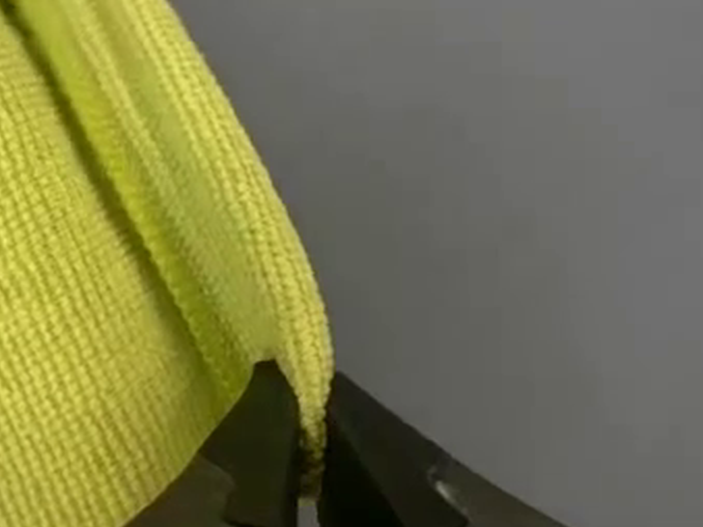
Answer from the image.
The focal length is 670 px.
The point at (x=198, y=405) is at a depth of 11.6cm.
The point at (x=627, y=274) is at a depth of 14.2cm.
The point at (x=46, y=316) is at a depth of 10.8cm.
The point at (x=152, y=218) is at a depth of 11.5cm.
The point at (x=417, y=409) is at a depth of 12.4cm.
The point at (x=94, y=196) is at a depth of 11.5cm.
